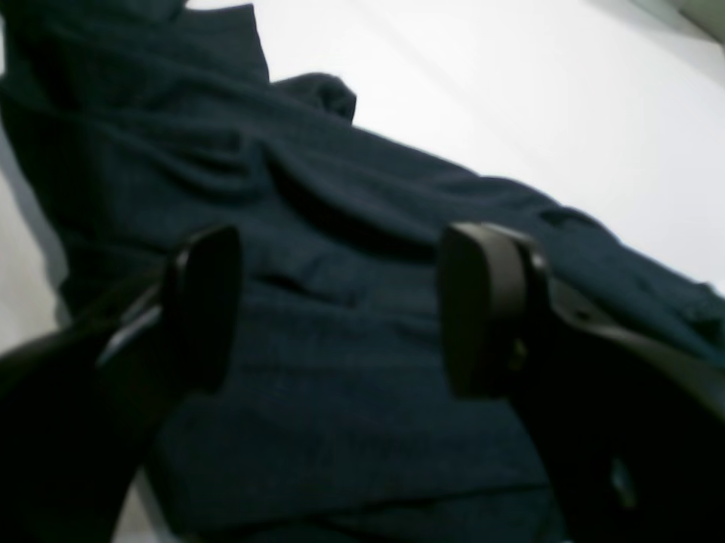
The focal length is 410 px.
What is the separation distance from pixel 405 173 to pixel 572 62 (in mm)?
292

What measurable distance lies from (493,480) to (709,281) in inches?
11.99

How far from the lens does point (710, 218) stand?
41.4cm

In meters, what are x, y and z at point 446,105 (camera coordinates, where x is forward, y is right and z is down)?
(0.331, 0.066, -0.132)

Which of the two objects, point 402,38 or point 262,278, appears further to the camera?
point 402,38

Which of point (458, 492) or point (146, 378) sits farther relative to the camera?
point (458, 492)

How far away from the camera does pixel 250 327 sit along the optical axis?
0.616ft

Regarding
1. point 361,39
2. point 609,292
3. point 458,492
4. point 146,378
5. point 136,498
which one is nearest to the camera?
point 146,378

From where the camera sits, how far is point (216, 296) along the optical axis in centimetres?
9.4

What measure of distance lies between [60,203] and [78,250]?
2.8 cm

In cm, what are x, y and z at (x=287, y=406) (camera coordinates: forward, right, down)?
(18.5, -3.4, 6.2)

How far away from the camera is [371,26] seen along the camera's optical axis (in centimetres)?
33.7

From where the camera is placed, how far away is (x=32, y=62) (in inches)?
7.65

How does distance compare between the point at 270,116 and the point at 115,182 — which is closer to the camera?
the point at 115,182

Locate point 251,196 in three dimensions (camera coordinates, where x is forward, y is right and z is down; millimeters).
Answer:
(213, -58, -39)

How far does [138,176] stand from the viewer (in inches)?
7.27

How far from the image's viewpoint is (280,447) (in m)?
0.179

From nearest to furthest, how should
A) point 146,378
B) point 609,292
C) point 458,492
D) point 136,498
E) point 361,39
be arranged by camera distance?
point 146,378
point 136,498
point 458,492
point 609,292
point 361,39

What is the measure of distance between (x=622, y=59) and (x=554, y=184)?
0.262 meters

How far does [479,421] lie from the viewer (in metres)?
0.215

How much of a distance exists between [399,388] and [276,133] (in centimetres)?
15.8

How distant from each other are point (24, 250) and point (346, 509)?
0.620 feet

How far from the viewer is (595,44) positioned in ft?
1.547
